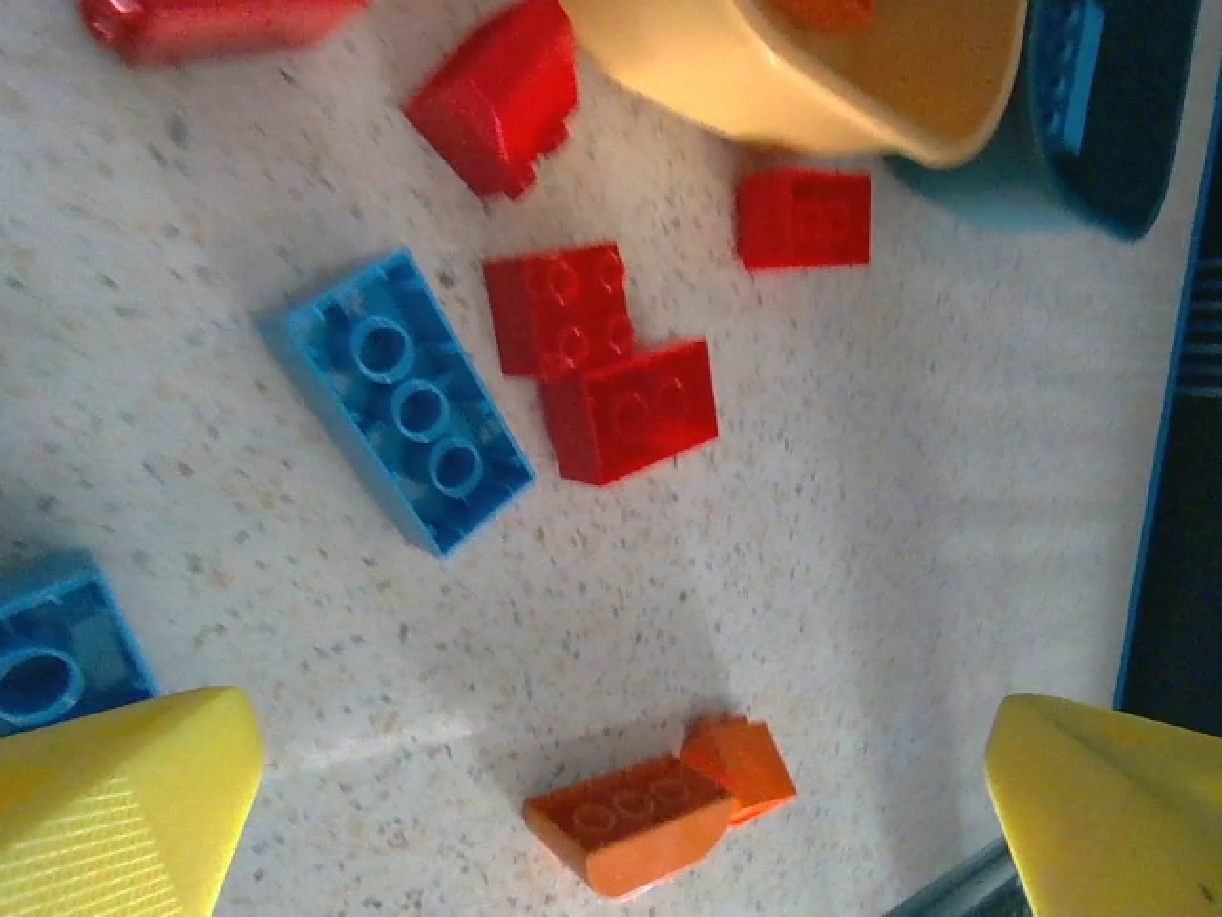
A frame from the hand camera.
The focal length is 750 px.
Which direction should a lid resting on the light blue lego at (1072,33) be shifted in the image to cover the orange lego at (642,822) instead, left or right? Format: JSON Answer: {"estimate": "left"}
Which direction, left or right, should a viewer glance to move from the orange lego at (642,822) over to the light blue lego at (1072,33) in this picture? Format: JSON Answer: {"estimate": "right"}
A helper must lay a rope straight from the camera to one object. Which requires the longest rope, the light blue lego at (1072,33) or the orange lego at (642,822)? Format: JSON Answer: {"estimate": "the light blue lego"}
